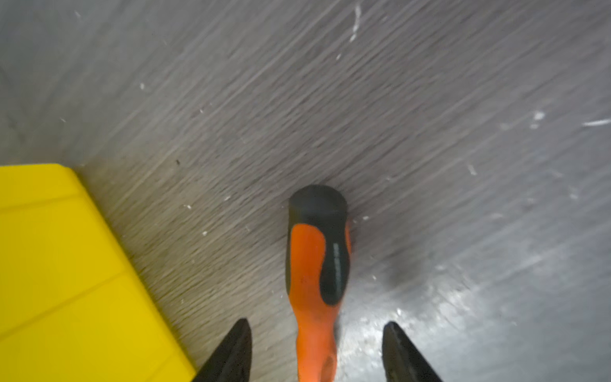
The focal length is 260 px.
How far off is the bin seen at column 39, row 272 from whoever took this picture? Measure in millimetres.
Approx. 113 mm.

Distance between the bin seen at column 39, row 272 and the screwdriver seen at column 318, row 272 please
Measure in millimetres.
Approx. 114 mm.

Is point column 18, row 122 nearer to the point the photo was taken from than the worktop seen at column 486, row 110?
No.

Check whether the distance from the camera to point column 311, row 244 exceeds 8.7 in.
No.

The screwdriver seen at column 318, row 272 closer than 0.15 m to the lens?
Yes.

